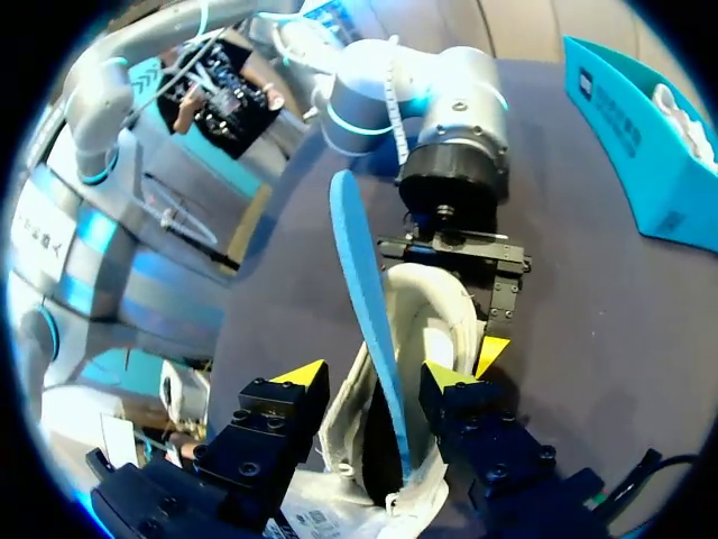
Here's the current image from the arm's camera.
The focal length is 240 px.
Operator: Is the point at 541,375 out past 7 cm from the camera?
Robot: Yes.
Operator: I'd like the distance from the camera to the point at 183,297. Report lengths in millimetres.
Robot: 516 mm.
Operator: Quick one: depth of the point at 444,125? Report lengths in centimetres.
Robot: 17.3 cm.
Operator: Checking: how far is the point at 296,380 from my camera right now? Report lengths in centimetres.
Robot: 8.9 cm.
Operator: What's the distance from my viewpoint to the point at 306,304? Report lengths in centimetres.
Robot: 30.1 cm.
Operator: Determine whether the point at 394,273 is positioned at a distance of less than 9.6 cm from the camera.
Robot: No.
